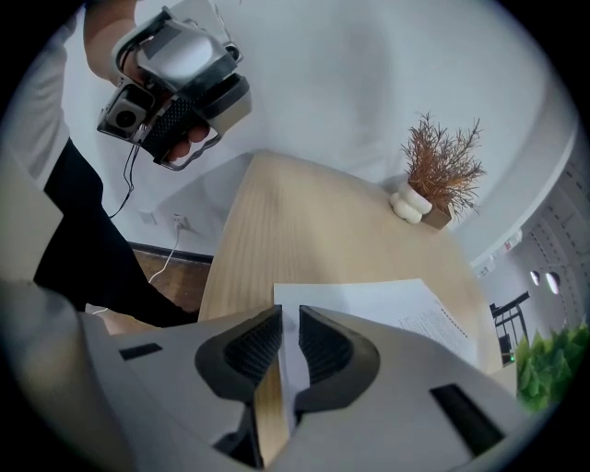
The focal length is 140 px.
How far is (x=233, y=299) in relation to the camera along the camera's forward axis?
0.109 m

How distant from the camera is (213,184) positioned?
0.428 metres

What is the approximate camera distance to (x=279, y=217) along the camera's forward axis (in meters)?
0.191

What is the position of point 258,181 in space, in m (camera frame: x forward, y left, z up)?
(0.239, 0.061, 0.102)

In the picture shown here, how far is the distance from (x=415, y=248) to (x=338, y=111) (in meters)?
0.389

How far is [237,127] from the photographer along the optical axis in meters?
0.304

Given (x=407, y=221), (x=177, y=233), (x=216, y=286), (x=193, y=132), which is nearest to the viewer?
(x=193, y=132)

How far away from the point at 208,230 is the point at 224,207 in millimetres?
159

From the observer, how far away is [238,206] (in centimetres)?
18.5

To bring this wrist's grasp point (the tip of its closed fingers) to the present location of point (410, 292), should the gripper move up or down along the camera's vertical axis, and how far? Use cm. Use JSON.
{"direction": "down", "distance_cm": 2.8}

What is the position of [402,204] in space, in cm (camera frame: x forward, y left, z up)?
(30.2, -28.5, 8.7)

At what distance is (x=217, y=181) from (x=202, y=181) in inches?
2.20

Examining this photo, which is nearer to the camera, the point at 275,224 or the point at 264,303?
the point at 264,303

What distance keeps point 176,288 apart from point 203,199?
1.875ft

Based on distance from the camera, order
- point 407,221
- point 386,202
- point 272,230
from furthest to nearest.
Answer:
1. point 386,202
2. point 407,221
3. point 272,230

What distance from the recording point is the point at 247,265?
133 millimetres

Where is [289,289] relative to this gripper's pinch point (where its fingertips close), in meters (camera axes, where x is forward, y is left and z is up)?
(0.021, -0.004, 0.004)

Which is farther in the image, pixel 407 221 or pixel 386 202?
pixel 386 202

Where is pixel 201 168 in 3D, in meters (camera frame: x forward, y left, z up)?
(0.378, 0.294, 0.225)

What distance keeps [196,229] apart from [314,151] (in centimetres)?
57.3

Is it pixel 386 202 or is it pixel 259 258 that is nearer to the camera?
pixel 259 258

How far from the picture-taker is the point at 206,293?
104 mm

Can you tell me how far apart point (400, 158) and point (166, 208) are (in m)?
0.924

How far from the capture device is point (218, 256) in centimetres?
13.0

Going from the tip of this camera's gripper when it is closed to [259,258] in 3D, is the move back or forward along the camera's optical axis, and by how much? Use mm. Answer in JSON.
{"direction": "forward", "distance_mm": 35}

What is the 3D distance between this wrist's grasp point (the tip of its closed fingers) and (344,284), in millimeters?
77

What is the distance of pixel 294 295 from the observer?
0.408 feet
